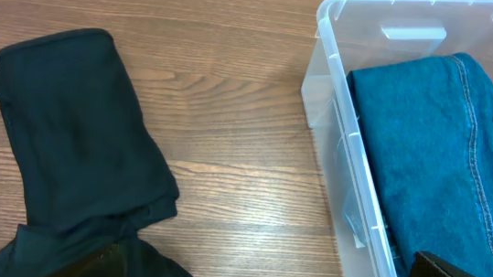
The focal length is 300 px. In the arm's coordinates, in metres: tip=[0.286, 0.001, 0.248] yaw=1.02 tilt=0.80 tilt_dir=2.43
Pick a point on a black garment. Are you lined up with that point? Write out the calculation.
Black garment: at (73, 136)
Spot straight below the gripper: (227, 258)
Gap right in the picture ≈ -0.164 m
Gap up in the picture ≈ 0.115 m
Picture right, in the arm's axes = (cos(yaw), sin(yaw)) = (cos(1.02), sin(1.02)) = (0.523, 0.852)
Picture up, in the arm's axes = (-sin(yaw), cos(yaw)) = (-0.852, 0.523)
Move = gap right * picture right + gap up * picture up = -0.164 * (0.523, 0.852) + 0.115 * (-0.852, 0.523) = (-0.184, -0.080) m
New position = tip + move = (0.286, 0.001) + (-0.184, -0.080) = (0.102, -0.079) m
Distance to move = sqrt((-0.184)^2 + (-0.080)^2) = 0.201 m
Lined up (within 0.02 m)? 0.201 >= 0.02, so no
